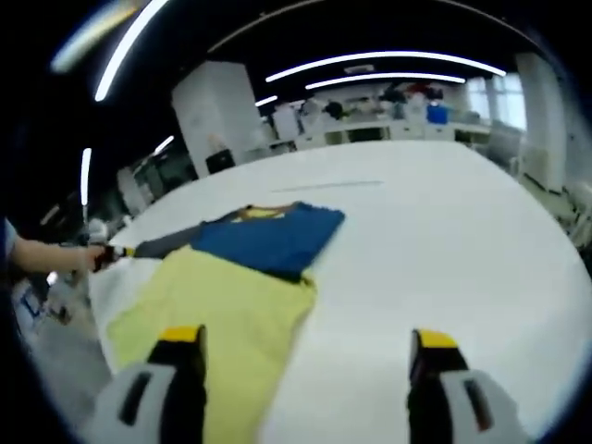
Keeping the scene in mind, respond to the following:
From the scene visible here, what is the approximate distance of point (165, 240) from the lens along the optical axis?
0.466 meters

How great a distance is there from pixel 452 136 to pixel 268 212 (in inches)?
94.41

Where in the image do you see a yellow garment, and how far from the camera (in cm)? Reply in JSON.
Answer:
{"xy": [222, 310], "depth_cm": 20.9}

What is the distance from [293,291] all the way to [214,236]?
0.246 metres

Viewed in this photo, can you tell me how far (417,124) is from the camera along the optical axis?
1.661 m

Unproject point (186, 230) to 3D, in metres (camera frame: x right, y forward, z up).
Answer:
(-0.332, 0.472, 0.022)

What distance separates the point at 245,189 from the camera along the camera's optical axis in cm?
64.5

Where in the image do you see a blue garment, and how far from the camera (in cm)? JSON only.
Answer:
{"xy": [273, 236], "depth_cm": 30.9}

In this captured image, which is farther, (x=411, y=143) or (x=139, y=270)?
(x=411, y=143)

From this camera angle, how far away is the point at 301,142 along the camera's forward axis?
224.9 cm

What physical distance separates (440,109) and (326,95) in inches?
193.29

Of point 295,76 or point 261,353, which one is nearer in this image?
point 261,353

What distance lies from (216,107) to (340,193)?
9.117 feet

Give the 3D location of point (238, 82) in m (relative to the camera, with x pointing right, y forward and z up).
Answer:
(-1.118, 2.328, 2.612)

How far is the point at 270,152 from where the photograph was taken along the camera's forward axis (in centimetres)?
286.8

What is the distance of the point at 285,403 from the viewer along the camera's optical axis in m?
0.112

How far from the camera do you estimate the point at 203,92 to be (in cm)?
196.8

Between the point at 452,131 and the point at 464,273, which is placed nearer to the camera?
the point at 464,273

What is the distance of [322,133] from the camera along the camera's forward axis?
6.914 ft
